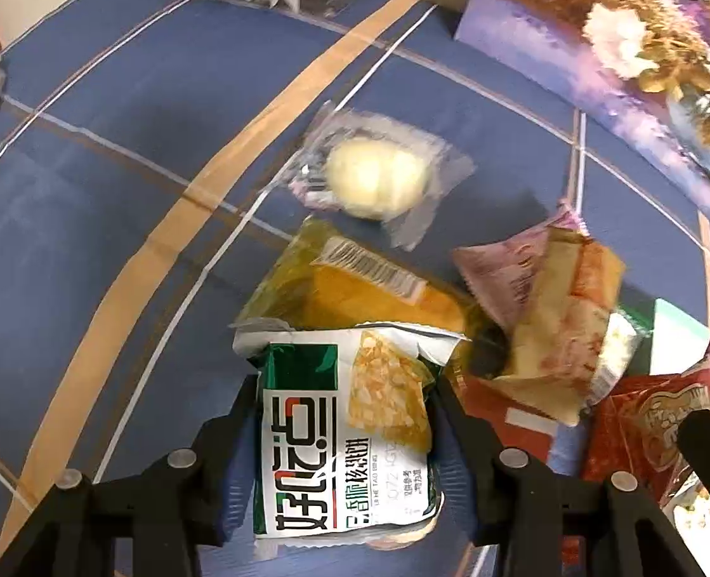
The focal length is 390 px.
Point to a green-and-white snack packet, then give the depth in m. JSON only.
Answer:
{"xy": [345, 440], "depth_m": 0.096}

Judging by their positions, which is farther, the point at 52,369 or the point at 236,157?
the point at 236,157

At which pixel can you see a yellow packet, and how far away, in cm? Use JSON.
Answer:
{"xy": [345, 287], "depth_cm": 17.3}

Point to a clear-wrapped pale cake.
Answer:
(375, 173)

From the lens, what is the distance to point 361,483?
94 mm

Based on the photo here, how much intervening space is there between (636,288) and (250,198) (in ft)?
0.980

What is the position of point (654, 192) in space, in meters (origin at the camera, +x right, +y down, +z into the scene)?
(0.319, -0.101, 0.314)

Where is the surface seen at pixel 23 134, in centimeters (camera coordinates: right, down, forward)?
(-27.5, -12.8, 21.7)

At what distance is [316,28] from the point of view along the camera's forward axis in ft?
1.022

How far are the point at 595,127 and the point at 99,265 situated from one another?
45.7 cm

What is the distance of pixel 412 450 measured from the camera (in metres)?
0.098

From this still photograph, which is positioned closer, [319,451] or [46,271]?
[319,451]

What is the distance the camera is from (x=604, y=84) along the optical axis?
30.1cm

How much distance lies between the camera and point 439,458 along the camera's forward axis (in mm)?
96

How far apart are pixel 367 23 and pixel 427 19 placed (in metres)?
0.081

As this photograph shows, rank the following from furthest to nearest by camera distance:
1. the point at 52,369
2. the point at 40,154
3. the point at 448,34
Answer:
the point at 448,34, the point at 40,154, the point at 52,369

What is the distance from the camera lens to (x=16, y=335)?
16.6 cm

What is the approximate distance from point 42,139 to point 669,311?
495mm

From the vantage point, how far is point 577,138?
314 mm

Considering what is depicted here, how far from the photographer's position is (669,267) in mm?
275
